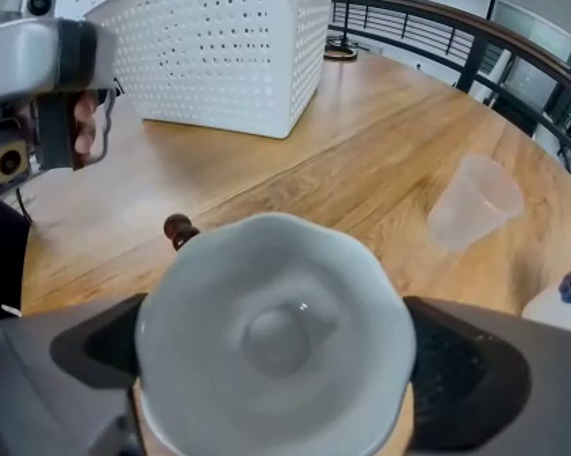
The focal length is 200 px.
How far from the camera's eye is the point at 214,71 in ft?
0.616

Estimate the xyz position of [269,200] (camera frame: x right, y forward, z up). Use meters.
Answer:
(-0.016, 0.211, 0.028)

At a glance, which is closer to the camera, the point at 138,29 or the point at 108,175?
the point at 138,29

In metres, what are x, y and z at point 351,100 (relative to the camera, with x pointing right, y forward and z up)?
(0.126, 0.327, 0.234)

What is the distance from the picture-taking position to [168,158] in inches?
9.70

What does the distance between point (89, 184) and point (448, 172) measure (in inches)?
20.54

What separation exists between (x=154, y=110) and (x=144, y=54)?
10.2 cm

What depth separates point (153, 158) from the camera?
24.8 centimetres

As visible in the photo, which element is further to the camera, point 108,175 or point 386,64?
point 386,64

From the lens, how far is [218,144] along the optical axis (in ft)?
0.851

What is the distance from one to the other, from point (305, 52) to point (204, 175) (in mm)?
197

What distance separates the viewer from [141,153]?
0.255m

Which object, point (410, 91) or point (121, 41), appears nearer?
point (121, 41)

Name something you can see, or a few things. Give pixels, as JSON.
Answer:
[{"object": "white scalloped cup", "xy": [272, 328]}]

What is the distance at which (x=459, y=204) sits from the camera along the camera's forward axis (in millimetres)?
143

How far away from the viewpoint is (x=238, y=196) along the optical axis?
21.3cm

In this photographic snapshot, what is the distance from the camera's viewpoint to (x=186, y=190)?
0.716 feet

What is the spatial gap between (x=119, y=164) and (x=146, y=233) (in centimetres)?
15.7
